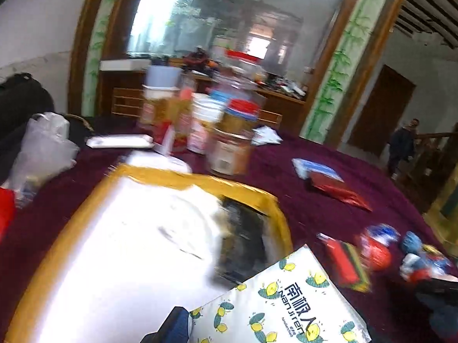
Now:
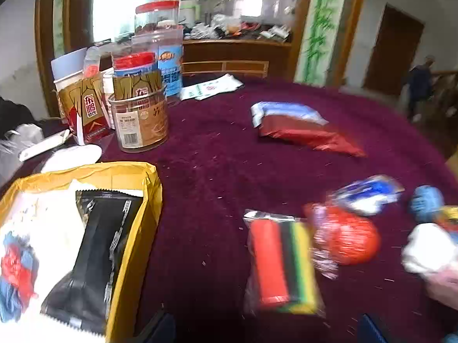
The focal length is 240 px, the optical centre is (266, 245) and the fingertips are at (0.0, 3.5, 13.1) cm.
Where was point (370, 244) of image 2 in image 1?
[388, 260]
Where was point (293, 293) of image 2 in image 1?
[359, 278]
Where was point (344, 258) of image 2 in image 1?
[376, 266]
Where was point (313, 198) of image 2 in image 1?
[349, 233]
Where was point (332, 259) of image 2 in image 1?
[370, 266]
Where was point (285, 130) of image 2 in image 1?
[327, 186]
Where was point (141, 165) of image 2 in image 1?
[260, 192]
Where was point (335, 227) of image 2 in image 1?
[371, 248]
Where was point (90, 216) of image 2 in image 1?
[237, 218]
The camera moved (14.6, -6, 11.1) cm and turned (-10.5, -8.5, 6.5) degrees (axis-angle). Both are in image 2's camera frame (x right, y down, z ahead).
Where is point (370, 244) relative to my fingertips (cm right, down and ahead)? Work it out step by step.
Same point in image 1: (388, 260)
Lens distortion: too large to triangulate
Depth ~ 19.5 cm
Right of the camera ~ 9.1 cm
Down from the camera ~ -0.1 cm
Offset = (right, down, depth) - fingertips = (9.1, -0.1, 19.5) - (0.0, 3.5, 13.1) = (9.1, -3.6, 6.4) cm
Between the fingers? no
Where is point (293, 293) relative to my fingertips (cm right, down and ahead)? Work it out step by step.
Same point in image 1: (359, 278)
Lens distortion: too large to triangulate
Depth ~ 16.5 cm
Right of the camera = (x - centre x) * depth / focal length = (293 - 266) * 16.5 / 240 = 1.9 cm
Down from the camera = (y - centre y) * depth / focal length = (293 - 245) * 16.5 / 240 = 3.3 cm
Offset = (right, down, depth) - fingertips = (1.9, 3.3, 16.5) - (0.0, 3.5, 13.1) = (1.9, -0.2, 3.4) cm
Between the fingers? no
